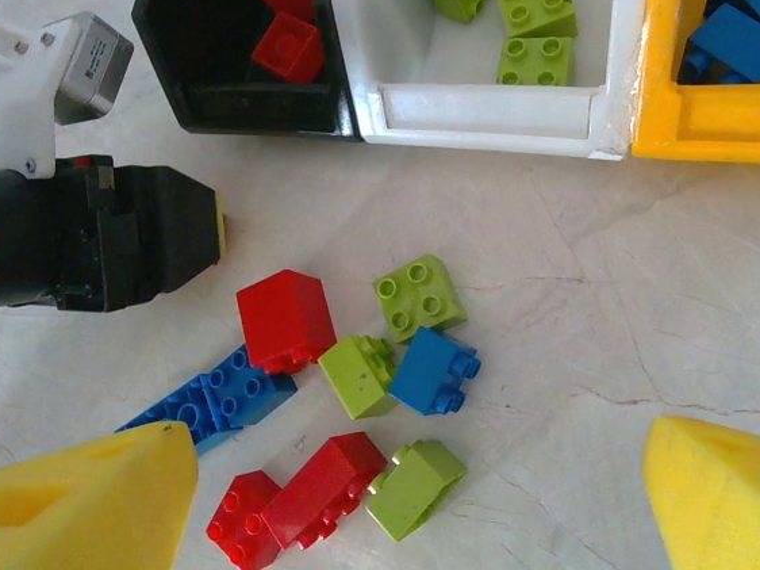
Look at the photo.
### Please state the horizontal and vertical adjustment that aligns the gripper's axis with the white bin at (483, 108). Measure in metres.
In the gripper's own frame, pointing the fingers straight at the white bin at (483, 108) calls for a shift of 0.029 metres to the right and 0.025 metres up.

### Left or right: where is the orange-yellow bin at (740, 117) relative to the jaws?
From the hand's current position, the orange-yellow bin at (740, 117) is to the right.

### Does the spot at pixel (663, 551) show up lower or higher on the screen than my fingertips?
In the picture, the spot at pixel (663, 551) appears lower than the fingertips.

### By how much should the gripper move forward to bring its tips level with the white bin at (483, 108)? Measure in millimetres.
To be level with the white bin at (483, 108), the gripper must still advance 160 millimetres.

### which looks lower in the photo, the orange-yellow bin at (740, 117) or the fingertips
In the photo, the fingertips appear lower than the orange-yellow bin at (740, 117).

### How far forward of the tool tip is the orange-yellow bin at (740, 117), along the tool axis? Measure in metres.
Along the gripper's pointing direction, the orange-yellow bin at (740, 117) lies ahead of the fingertips by 0.120 metres.

